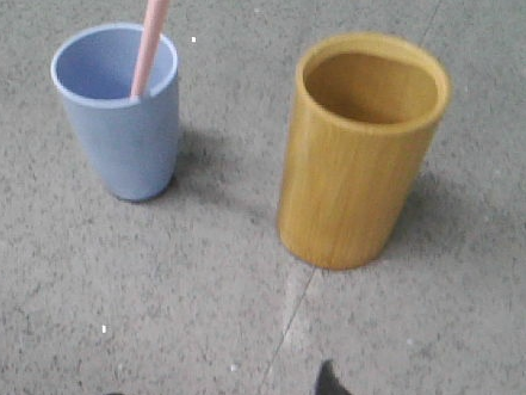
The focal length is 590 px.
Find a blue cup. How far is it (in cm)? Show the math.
Position in the image: (127, 135)
Edges: (113, 24), (118, 197)
Span in pixels = √((118 − 113)² + (197 − 24)²) = 173 px
Actual span ≈ 11.6 cm
Distance from the camera = focal length × actual span / span in pixels = 590 × 11.6 / 173 = 39.6 cm
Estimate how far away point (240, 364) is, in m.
0.367
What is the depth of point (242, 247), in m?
0.415
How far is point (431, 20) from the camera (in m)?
0.550
